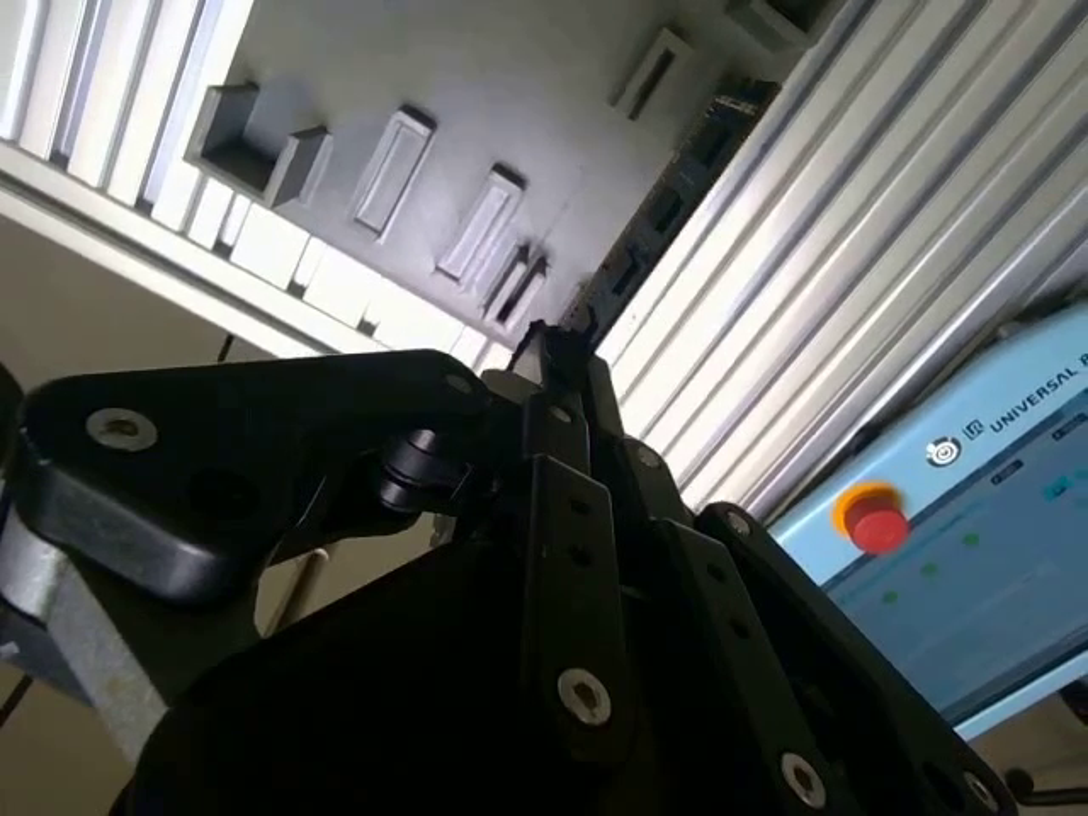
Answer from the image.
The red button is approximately 26 millimeters in width.
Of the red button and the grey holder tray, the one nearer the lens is the grey holder tray.
